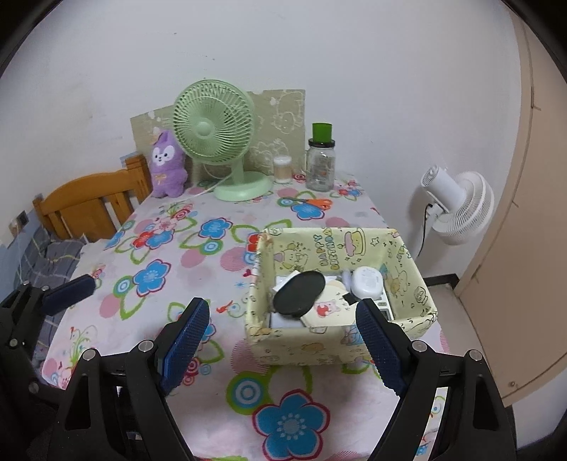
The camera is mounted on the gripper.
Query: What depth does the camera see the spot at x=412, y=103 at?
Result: 0.519 m.
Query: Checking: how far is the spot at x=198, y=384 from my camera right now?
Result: 0.215 m.
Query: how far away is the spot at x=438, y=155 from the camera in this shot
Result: 0.625 m.
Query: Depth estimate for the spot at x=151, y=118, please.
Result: 0.543 m.
